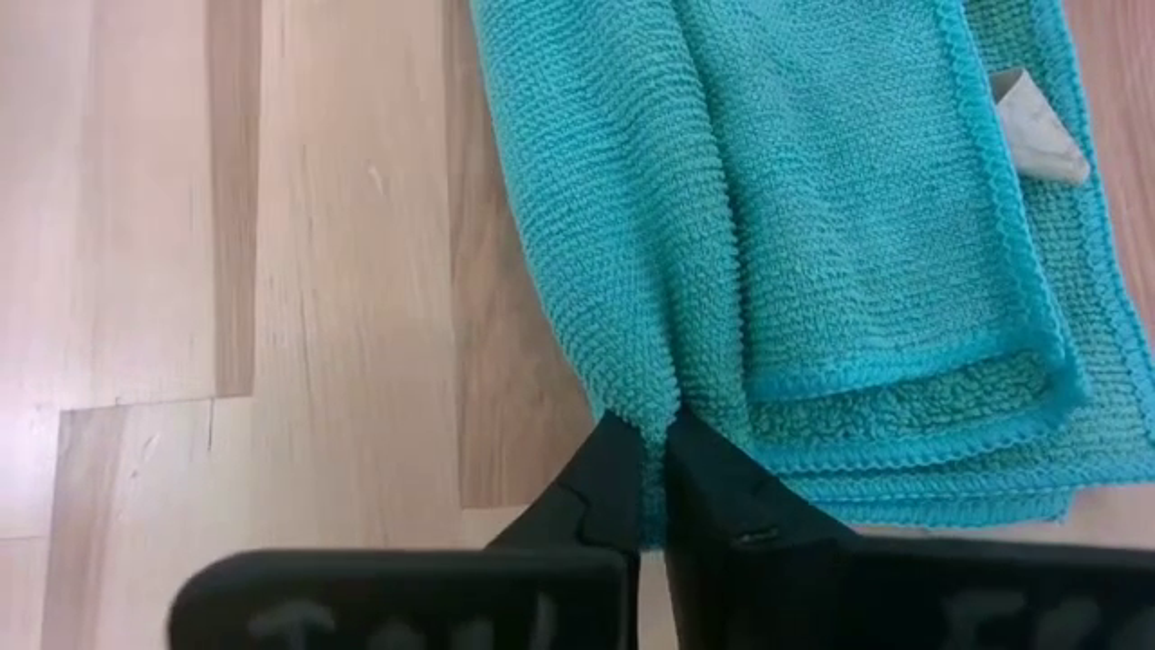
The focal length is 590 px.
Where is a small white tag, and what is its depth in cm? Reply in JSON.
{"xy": [1033, 120], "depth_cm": 11.1}
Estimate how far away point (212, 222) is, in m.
0.12
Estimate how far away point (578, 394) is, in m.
0.11
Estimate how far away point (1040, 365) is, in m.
0.11
